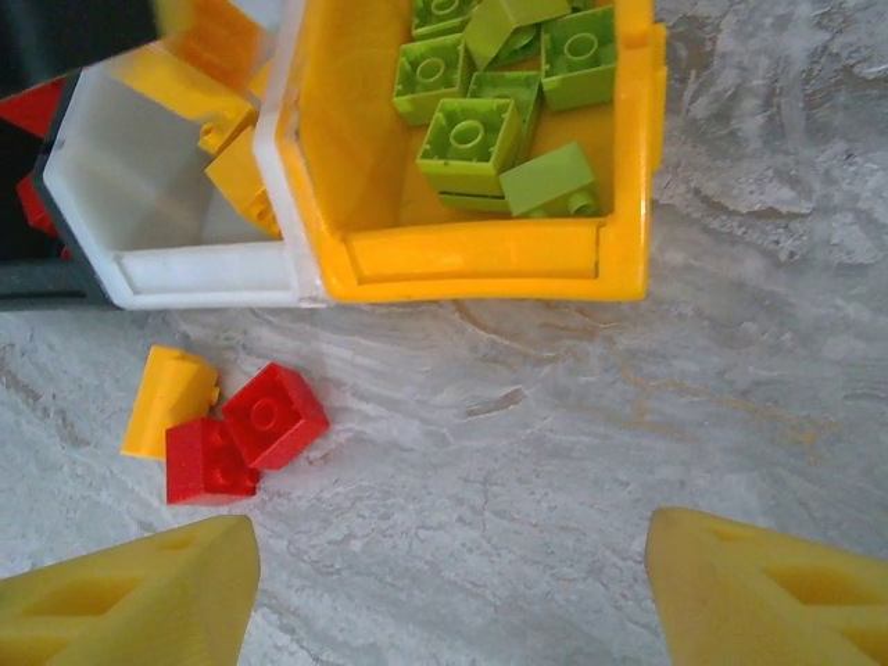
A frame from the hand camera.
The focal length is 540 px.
right or left: where does the orange lego @ 176,391 have to go to get to the orange-yellow bin @ 386,242?
Right.
From the orange-yellow bin @ 386,242, is the red lego @ 275,416 down or up in the frame?
Down.
how far and which way, in camera directions (left/right, up/down, forward/back), is the orange lego @ 176,391 from the red lego @ 275,416? Answer in cm. A rough figure will do.
Left by 5 cm / up by 1 cm / forward by 2 cm.
